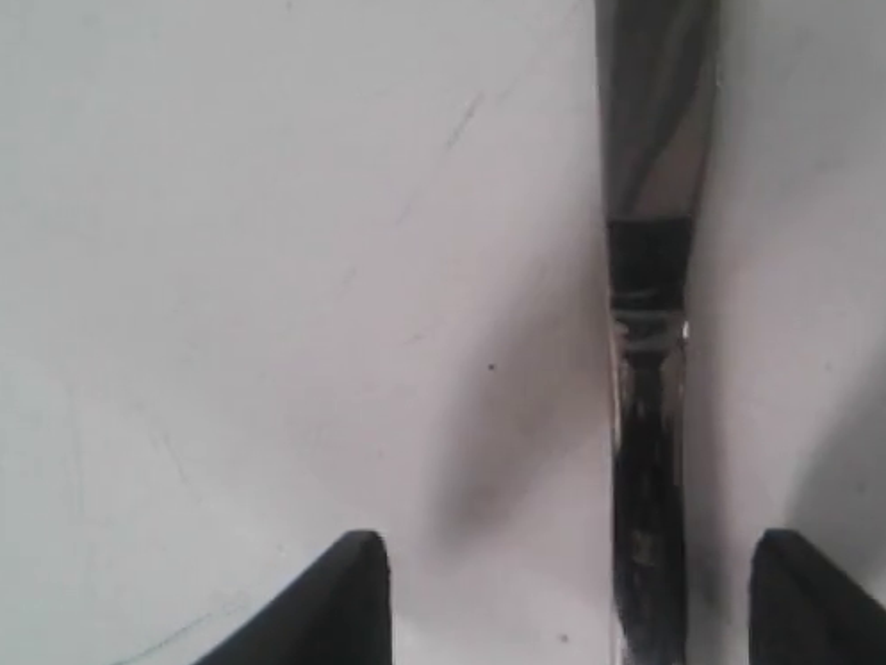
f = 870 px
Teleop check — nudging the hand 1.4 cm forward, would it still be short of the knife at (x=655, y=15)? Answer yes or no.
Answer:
Yes
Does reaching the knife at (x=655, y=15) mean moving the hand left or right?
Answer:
Right
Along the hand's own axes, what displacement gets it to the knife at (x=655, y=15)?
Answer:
Right 1.1 cm, up 7.4 cm, forward 2.8 cm
